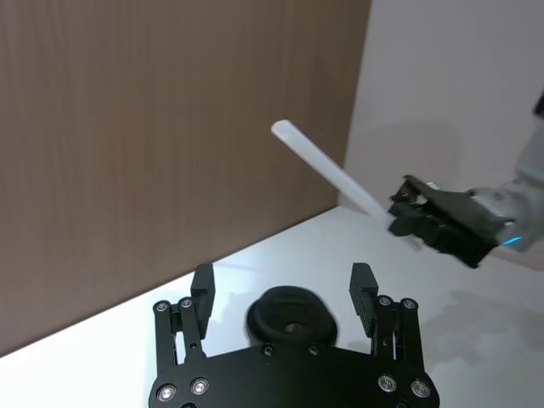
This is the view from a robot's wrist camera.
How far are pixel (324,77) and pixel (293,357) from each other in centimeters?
60.0 cm

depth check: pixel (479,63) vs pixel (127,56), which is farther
pixel (479,63)

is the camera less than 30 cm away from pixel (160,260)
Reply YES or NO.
NO

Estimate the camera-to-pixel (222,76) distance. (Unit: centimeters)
45.1 cm

